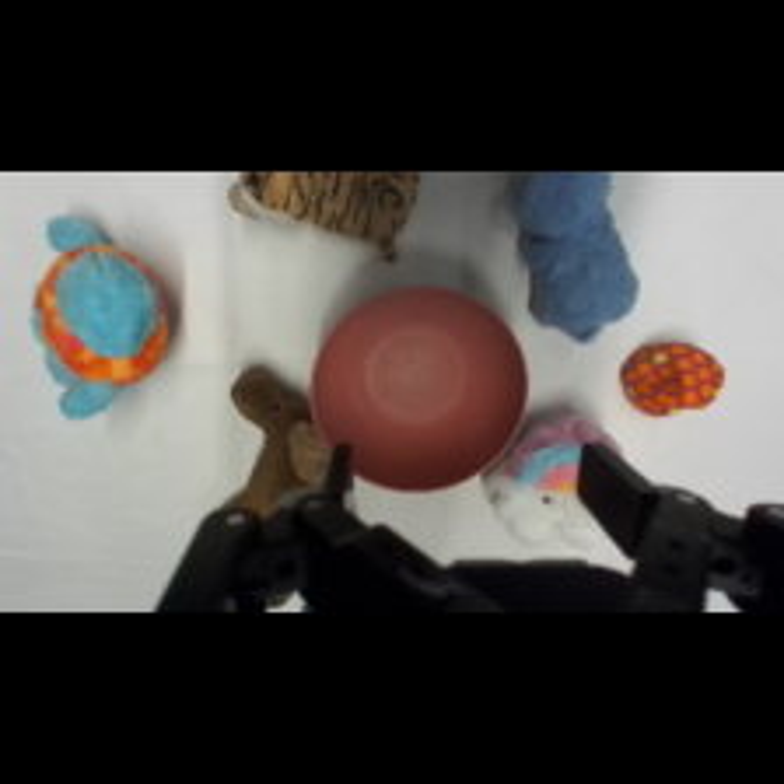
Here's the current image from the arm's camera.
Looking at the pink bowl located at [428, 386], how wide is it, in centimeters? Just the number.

17.6

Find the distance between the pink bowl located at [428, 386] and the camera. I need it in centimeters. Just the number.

39.8

